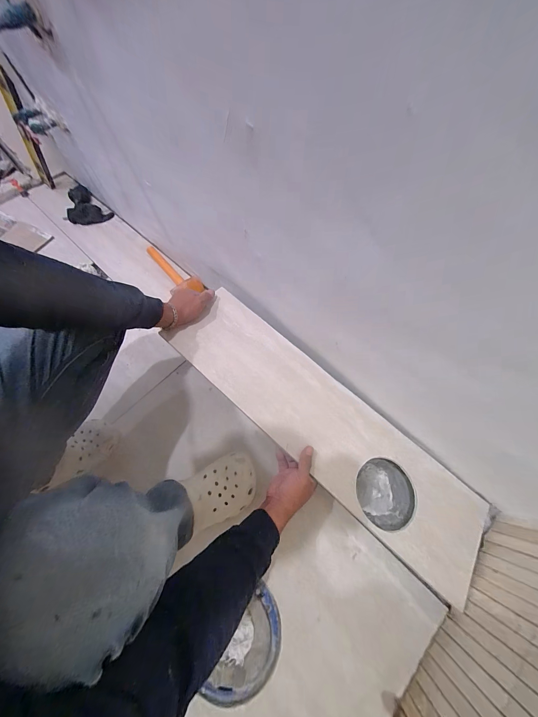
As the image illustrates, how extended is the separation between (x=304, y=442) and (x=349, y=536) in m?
0.22

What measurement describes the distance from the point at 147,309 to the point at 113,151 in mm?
492

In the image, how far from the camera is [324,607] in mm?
482

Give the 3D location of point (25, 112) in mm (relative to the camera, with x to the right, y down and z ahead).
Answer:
(-821, -829, 848)

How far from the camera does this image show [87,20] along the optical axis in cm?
38.9

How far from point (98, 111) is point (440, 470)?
1055 mm

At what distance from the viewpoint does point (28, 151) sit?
1009mm

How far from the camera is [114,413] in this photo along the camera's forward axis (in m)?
0.66

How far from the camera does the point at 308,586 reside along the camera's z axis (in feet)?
1.63

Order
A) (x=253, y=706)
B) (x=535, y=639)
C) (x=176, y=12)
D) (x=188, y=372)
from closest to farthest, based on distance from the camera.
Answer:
(x=176, y=12), (x=535, y=639), (x=253, y=706), (x=188, y=372)

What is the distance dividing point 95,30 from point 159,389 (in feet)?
2.21

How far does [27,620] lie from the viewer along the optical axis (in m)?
0.14

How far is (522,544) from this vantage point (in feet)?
1.42

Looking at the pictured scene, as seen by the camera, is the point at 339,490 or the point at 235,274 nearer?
the point at 339,490

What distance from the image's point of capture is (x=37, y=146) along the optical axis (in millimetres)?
972

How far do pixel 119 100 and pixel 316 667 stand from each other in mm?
1099

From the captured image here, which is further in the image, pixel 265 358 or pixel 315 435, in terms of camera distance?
pixel 265 358

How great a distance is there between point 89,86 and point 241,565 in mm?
900

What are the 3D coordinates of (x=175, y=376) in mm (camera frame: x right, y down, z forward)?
(-263, 51, 710)

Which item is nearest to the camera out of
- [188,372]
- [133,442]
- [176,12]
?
[176,12]

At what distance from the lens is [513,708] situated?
1.004ft

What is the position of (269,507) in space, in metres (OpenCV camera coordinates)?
(0.000, 0.261, 0.442)

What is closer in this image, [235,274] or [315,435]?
[315,435]
